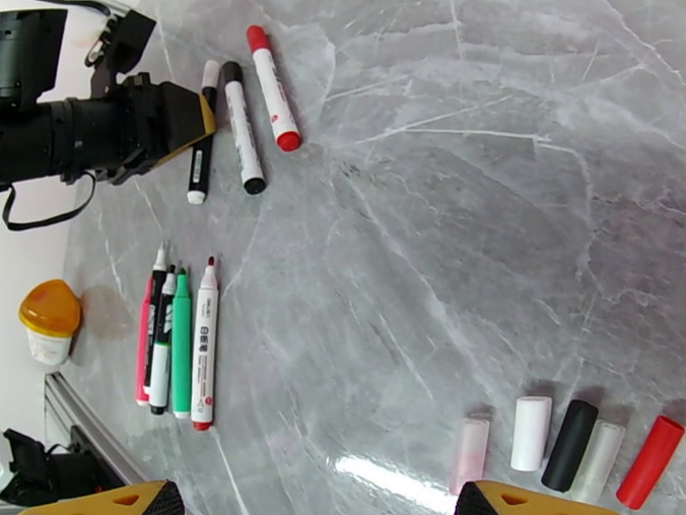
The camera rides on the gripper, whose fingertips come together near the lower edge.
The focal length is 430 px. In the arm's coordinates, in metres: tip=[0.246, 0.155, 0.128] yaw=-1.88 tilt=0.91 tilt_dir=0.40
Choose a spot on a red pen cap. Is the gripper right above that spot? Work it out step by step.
Red pen cap: at (665, 437)
Where the gripper would land: (487, 432)
Gap right in the picture ≈ 0.085 m
Gap up in the picture ≈ -0.004 m
Picture right, in the arm's axes = (cos(yaw), sin(yaw)) = (cos(-1.88), sin(-1.88)) = (-0.304, -0.953)
Picture up, in the arm's axes = (-sin(yaw), cos(yaw)) = (0.953, -0.304)
Move = gap right * picture right + gap up * picture up = 0.085 * (-0.304, -0.953) + (-0.004) * (0.953, -0.304) = (-0.030, -0.080) m
Goal = tip + move = (0.246, 0.155) + (-0.030, -0.080) = (0.216, 0.075) m
Length of the move = sqrt((-0.030)^2 + (-0.080)^2) = 0.085 m
Lined up (within 0.02 m)? 0.085 >= 0.02, so no
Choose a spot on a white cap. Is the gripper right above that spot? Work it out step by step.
White cap: at (532, 424)
Where the gripper would land: (487, 432)
Gap right in the picture ≈ 0.024 m
Gap up in the picture ≈ 0.004 m
Picture right, in the arm's axes = (cos(yaw), sin(yaw)) = (cos(-1.88), sin(-1.88)) = (-0.304, -0.953)
Picture up, in the arm's axes = (-sin(yaw), cos(yaw)) = (0.953, -0.304)
Move = gap right * picture right + gap up * picture up = 0.024 * (-0.304, -0.953) + 0.004 * (0.953, -0.304) = (-0.003, -0.024) m
Goal = tip + move = (0.246, 0.155) + (-0.003, -0.024) = (0.243, 0.131) m
Length of the move = sqrt((-0.003)^2 + (-0.024)^2) = 0.024 m
Lined up (within 0.02 m)? 0.024 >= 0.02, so no
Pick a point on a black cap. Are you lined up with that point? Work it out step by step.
Black cap: at (230, 70)
Where the gripper would land: (487, 432)
Gap right in the picture ≈ -0.186 m
Gap up in the picture ≈ 0.279 m
Picture right, in the arm's axes = (cos(yaw), sin(yaw)) = (cos(-1.88), sin(-1.88)) = (-0.304, -0.953)
Picture up, in the arm's axes = (-sin(yaw), cos(yaw)) = (0.953, -0.304)
Move = gap right * picture right + gap up * picture up = -0.186 * (-0.304, -0.953) + 0.279 * (0.953, -0.304) = (0.322, 0.092) m
Goal = tip + move = (0.246, 0.155) + (0.322, 0.092) = (0.568, 0.247) m
Length of the move = sqrt(0.322^2 + 0.092^2) = 0.335 m
Lined up (within 0.02 m)? 0.335 >= 0.02, so no
